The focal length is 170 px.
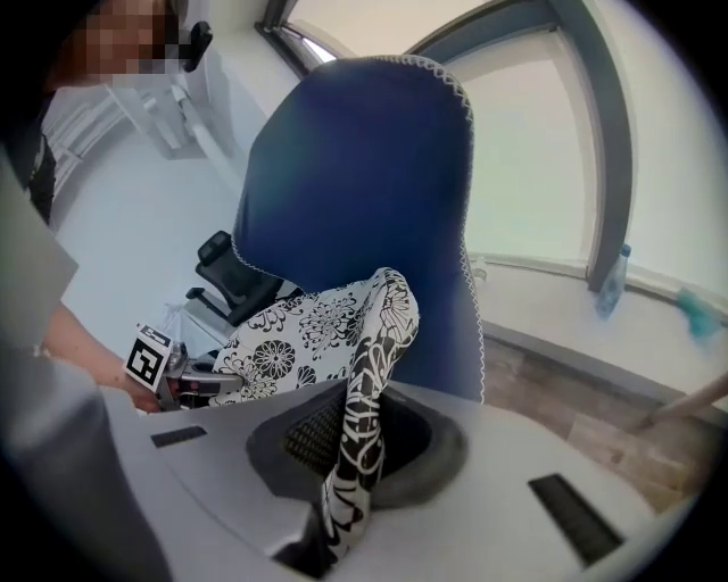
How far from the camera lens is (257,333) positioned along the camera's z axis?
0.261m

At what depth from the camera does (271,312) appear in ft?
0.977

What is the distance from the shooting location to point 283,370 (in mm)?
260

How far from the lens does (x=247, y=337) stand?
0.246m

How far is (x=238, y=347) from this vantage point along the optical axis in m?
0.234

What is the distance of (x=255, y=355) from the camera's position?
246 mm

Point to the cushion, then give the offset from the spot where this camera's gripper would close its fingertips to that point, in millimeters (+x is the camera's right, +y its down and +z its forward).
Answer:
(284, 337), offset (-135, 32, 177)

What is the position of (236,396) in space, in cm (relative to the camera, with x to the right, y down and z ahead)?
(-21.1, 17.5, 21.5)

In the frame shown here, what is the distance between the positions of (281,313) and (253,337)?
0.068 metres

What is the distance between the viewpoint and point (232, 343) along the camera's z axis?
232 mm

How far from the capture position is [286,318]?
29.9cm

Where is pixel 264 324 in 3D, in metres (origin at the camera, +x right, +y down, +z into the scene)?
(-0.179, 0.063, 0.278)
